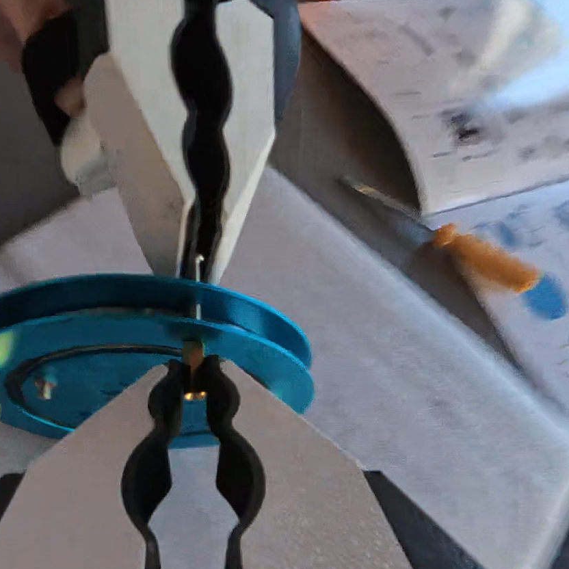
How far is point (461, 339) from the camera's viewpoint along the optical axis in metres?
0.356

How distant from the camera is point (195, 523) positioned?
0.224 meters

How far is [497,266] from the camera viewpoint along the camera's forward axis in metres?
0.397

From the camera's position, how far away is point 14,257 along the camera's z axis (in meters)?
0.264

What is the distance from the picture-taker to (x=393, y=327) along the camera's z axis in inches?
13.34

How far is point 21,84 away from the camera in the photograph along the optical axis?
13.07 inches

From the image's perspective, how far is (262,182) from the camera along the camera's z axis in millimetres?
367
